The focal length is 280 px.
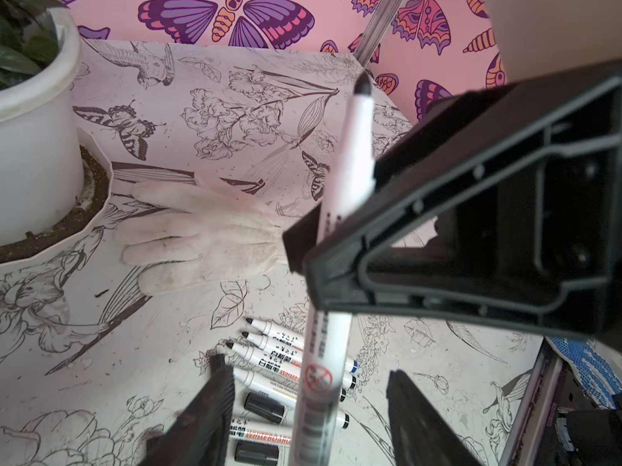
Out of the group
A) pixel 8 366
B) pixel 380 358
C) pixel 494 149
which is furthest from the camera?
pixel 380 358

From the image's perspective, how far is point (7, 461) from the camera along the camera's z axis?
0.184 m

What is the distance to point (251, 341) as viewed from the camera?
275 mm

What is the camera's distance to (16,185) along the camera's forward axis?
196mm

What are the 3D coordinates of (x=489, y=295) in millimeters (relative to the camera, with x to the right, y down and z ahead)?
(49, 16, 76)

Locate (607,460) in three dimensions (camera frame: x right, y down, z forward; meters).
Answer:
(0.353, 0.253, 0.336)

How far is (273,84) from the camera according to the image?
1.661ft

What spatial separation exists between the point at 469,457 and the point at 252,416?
23.4cm

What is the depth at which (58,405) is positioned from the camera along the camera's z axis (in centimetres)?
20.5

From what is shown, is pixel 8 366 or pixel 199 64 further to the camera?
pixel 199 64

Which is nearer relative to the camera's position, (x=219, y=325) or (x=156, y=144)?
(x=219, y=325)

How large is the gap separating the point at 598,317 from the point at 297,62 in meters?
0.627

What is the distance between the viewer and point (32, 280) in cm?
23.1

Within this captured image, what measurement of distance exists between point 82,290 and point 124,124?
0.197 m

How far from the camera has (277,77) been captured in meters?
0.525

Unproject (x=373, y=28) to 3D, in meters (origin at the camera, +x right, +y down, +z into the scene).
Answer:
(0.156, -0.476, 0.682)

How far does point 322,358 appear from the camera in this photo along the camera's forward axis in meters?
0.083

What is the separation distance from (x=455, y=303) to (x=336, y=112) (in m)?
0.535

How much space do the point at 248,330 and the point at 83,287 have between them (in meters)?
0.147

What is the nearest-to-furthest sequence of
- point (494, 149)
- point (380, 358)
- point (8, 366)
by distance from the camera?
1. point (494, 149)
2. point (8, 366)
3. point (380, 358)

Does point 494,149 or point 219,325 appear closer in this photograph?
point 494,149

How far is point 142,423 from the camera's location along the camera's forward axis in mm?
220

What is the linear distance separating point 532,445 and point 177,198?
52.5cm
